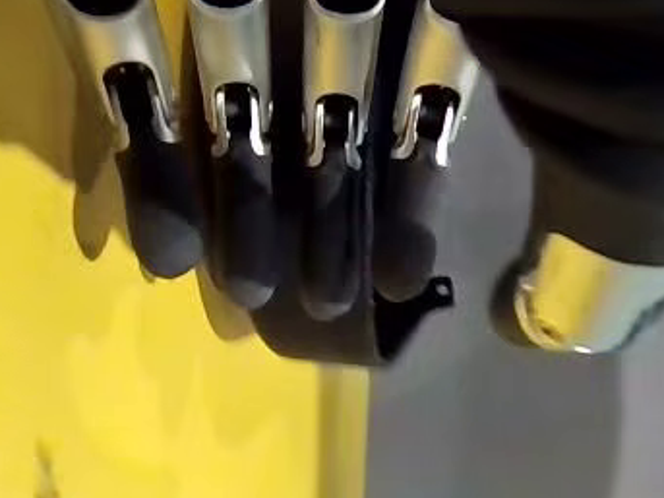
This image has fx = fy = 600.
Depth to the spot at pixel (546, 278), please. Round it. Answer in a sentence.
The z-distance from the camera to the spot at pixel (546, 278) is 11 cm.

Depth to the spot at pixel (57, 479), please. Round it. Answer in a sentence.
The z-distance from the camera to the spot at pixel (57, 479) is 12 cm.

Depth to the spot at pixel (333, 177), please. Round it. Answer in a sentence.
The z-distance from the camera to the spot at pixel (333, 177) is 11 cm.

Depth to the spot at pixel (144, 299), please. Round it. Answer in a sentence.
The z-distance from the camera to the spot at pixel (144, 299) is 15 cm.

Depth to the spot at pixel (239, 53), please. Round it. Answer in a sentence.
The z-distance from the camera to the spot at pixel (239, 53) is 10 cm.

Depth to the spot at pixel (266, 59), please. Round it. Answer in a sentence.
The z-distance from the camera to the spot at pixel (266, 59) is 11 cm.

